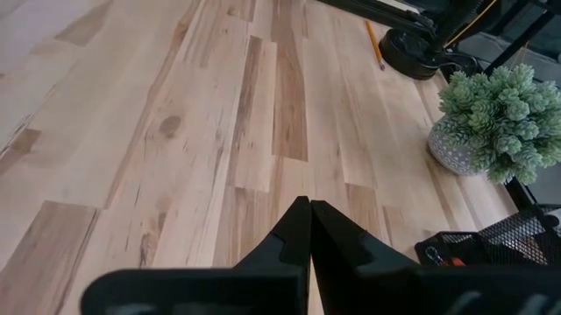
[request] I'm trying to figure out if the spot at pixel (50,45) or the spot at pixel (455,210) is closer to the camera. Which? Reply in plain English.
[reply] The spot at pixel (50,45) is nearer the lens.
[request] Find the depth of the spot at pixel (314,297). Reply in plain English.
[reply] That's 9.3 in.
[request] Can you estimate how far the spot at pixel (335,14) is from the spot at pixel (314,297)? Reply in plain English.
[reply] 21.7 in or so.
[request] Distance from camera to the spot at pixel (458,263): does it exceed 4.7 in?
[reply] Yes.
[request] How distant is the spot at pixel (358,191) from the spot at pixel (455,210)? Reply in plain English.
[reply] roughly 5.4 in
[request] Tell me the distance from the viewpoint to the spot at pixel (358,191). Reply in plain English.
[reply] 12.7 in or so.
